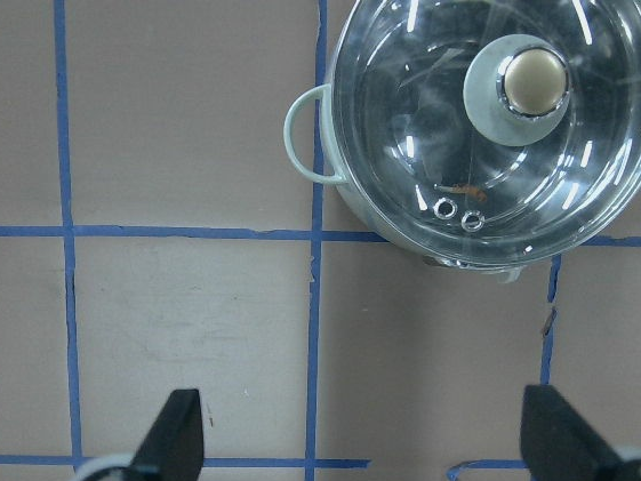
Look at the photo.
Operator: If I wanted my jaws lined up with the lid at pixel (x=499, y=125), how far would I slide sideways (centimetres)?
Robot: About 9.6 cm to the right, I think.
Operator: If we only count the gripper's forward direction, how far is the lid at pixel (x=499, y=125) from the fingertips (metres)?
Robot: Estimated 0.205 m.
